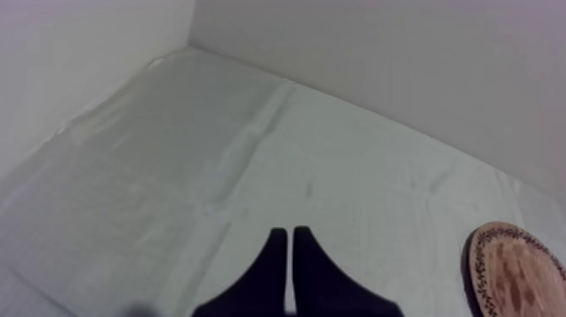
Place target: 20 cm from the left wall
what is distance of the round wooden board near (518,273) to the camera Estimated at 34.7 cm.
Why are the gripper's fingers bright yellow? The gripper's fingers aren't yellow; they are black.
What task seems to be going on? Unclear; nothing is being held
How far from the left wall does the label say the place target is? The label says the place target is 20 cm from the left wall.
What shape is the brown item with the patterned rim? Round, like a disc
